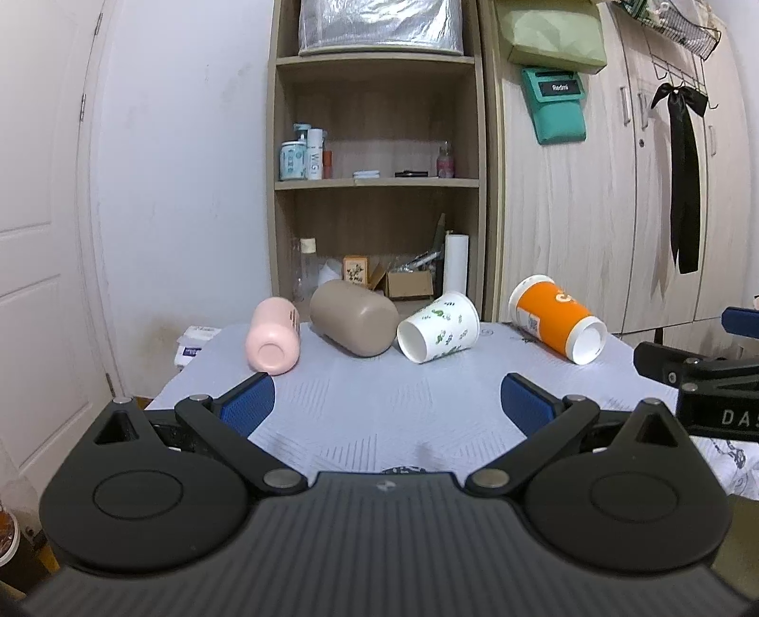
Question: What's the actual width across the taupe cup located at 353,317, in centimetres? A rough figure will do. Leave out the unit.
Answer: 8

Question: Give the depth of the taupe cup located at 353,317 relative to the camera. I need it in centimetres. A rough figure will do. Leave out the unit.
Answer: 39

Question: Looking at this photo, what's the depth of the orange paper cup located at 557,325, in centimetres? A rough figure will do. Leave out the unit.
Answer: 39

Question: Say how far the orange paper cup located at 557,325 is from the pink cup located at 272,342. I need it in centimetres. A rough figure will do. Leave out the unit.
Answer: 33

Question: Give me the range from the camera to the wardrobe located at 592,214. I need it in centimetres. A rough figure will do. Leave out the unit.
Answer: 70

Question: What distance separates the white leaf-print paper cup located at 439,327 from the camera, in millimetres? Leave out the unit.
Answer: 385

